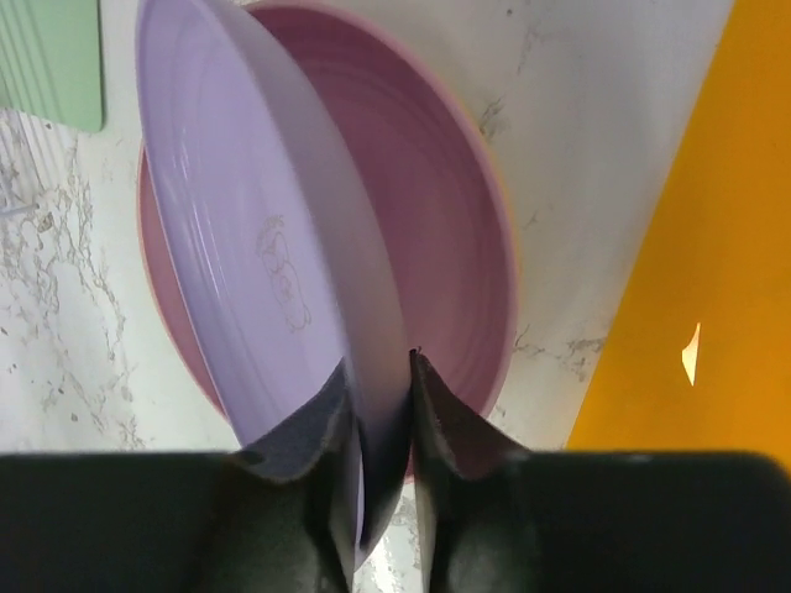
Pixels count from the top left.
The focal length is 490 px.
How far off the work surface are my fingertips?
6.7 cm

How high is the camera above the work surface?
18.6 cm

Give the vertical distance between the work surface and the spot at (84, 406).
0.0 cm

